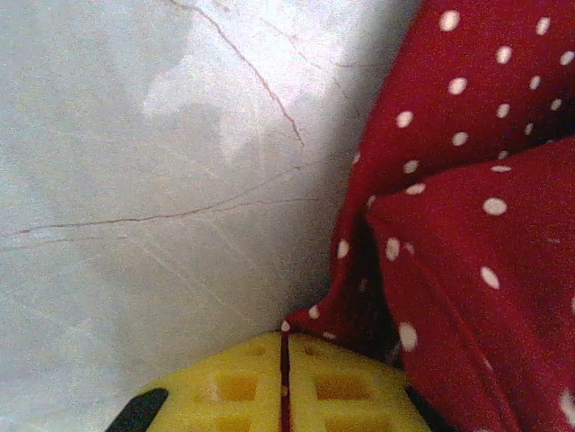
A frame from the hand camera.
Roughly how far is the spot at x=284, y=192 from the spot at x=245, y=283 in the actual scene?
About 2.3 cm
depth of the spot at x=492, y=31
About 6.3 cm
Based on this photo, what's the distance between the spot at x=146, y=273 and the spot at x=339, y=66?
About 5.3 cm
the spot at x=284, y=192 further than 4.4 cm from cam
Yes
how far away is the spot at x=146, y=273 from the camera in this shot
About 6.7 cm
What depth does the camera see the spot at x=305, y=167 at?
About 7.1 cm
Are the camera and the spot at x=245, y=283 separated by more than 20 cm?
No
